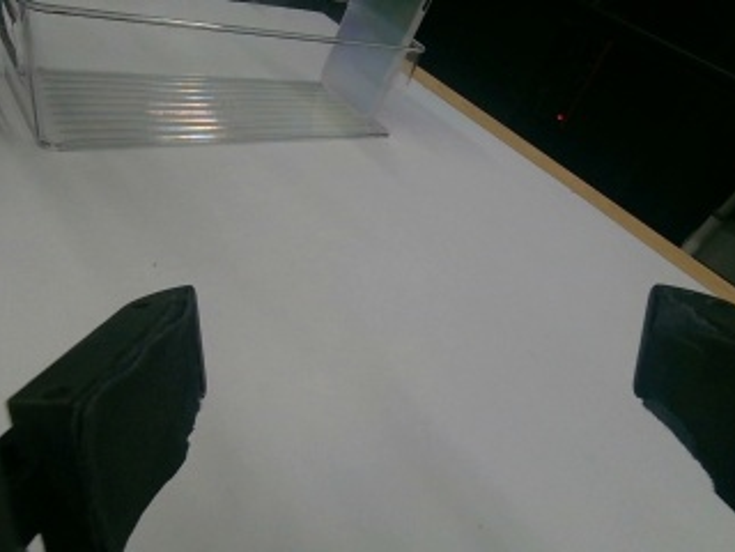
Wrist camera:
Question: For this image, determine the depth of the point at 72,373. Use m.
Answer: About 0.063m.

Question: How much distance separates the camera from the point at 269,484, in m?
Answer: About 0.169m.

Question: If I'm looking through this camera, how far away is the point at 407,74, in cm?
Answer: About 38.9cm.

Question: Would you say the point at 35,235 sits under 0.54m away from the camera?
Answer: Yes.

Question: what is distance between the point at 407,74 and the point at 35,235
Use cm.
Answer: About 28.3cm.

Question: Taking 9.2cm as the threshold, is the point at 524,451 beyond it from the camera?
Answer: Yes.

